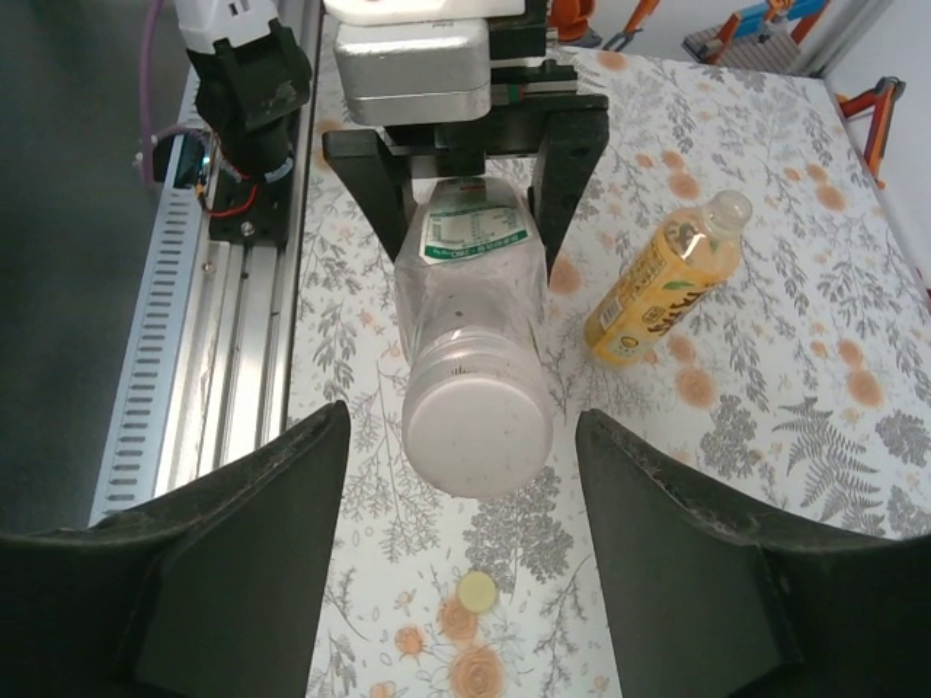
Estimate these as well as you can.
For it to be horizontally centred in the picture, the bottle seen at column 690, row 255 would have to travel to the left.
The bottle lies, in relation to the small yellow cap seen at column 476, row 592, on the right side of it in the image.
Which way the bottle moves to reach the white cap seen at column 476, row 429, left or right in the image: left.
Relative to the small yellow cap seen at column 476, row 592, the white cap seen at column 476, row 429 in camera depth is closer.
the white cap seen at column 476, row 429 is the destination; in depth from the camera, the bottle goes closer
